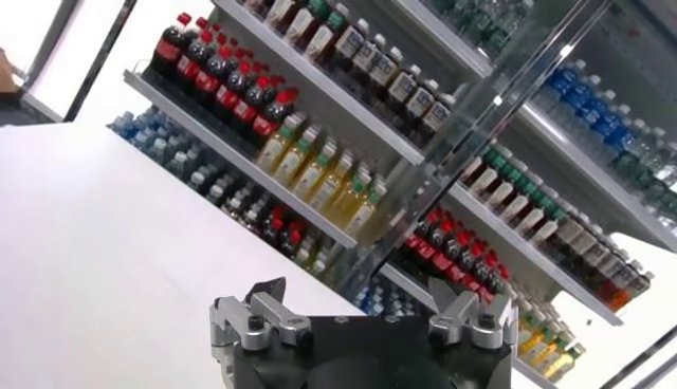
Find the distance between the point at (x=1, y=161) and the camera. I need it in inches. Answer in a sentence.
As far as I can tell, the point at (x=1, y=161) is 15.2 inches from the camera.

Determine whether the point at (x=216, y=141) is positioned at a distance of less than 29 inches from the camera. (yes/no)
No

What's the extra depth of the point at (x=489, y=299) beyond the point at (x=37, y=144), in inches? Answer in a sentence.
The point at (x=489, y=299) sits deeper in the scene than the point at (x=37, y=144), by 31.0 inches.

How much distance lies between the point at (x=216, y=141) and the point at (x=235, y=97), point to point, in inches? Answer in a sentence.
As the crow flies, the point at (x=216, y=141) to the point at (x=235, y=97) is 5.9 inches.

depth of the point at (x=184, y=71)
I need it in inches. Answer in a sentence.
The range from the camera to the point at (x=184, y=71) is 40.9 inches.

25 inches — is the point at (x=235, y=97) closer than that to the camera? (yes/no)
No

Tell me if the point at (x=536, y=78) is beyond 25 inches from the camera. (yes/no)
Yes

